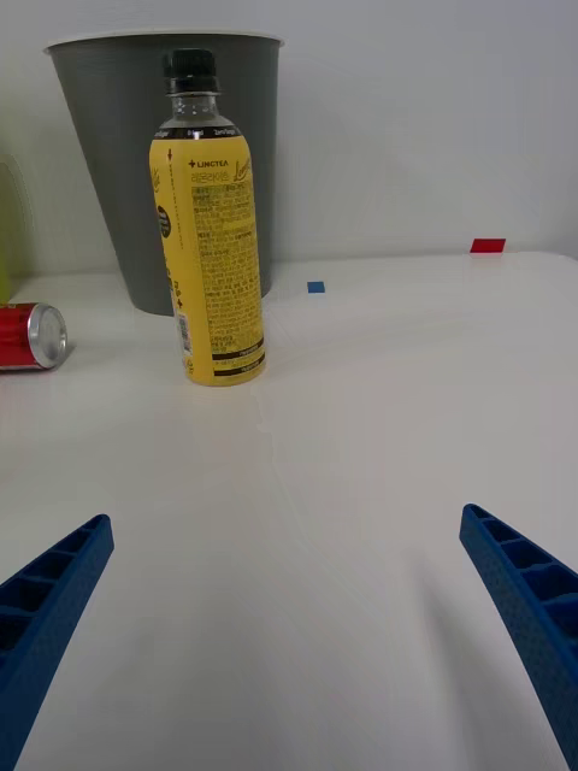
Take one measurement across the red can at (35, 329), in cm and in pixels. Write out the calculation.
Real size ≈ 5.1 cm
Edges: (35, 304), (35, 370)
Size in the image = 370 - 304 = 66 px
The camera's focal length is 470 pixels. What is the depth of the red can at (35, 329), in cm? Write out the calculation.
Distance from the camera = focal length × real size / size in the image = 470 × 5.1 / 66 = 36.3 cm
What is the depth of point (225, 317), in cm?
31.7
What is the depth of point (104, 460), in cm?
28.2
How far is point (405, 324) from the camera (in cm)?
43.6
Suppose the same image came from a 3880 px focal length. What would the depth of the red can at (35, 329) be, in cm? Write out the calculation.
Distance from the camera = focal length × real size / size in the image = 3880 × 5.1 / 66 = 299.8 cm
